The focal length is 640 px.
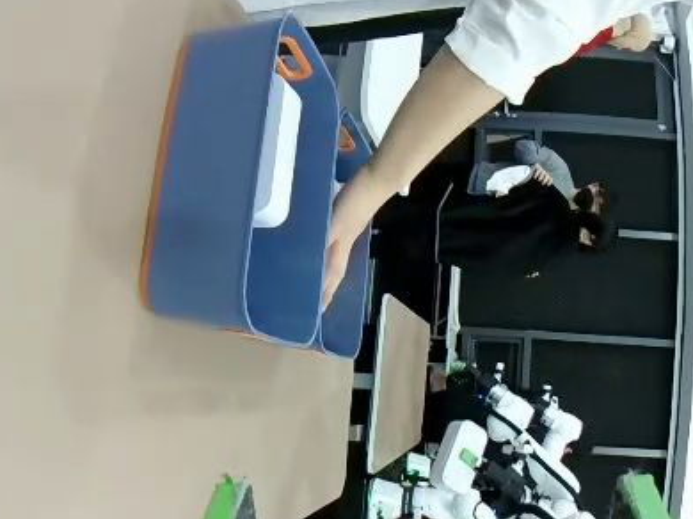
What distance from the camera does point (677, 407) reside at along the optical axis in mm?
3827

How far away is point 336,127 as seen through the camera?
69.3 cm

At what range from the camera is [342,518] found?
2.02 m

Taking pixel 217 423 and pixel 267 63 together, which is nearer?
pixel 267 63

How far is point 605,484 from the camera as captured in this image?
392.2 cm

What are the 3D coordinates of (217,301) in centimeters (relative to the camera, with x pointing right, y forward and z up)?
(-9.7, 47.9, -3.0)

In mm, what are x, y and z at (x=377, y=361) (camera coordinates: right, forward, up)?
(95, 1981, -316)

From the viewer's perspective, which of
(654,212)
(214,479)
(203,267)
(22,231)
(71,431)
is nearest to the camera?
(22,231)

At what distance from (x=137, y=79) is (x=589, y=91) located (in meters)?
4.51

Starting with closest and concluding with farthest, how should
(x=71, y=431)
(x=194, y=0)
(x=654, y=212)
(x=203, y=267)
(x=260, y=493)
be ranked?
(x=71, y=431)
(x=203, y=267)
(x=194, y=0)
(x=260, y=493)
(x=654, y=212)

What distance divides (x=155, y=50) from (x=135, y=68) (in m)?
0.03

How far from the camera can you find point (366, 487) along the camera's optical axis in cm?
200.7

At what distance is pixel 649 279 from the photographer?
13.316 ft

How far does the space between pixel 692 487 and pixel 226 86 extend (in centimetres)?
421.6

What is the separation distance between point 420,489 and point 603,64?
11.803 ft

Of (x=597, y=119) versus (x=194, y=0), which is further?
(x=597, y=119)

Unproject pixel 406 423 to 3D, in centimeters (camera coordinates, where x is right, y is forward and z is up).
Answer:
(23.1, 248.7, -65.0)

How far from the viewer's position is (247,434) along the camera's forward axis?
2.343 feet

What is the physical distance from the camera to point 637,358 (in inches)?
157.41

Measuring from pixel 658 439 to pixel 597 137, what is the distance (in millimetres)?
2175

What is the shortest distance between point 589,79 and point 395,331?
317.9 cm

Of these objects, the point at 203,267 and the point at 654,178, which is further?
the point at 654,178

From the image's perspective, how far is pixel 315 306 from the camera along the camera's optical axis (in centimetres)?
65.9
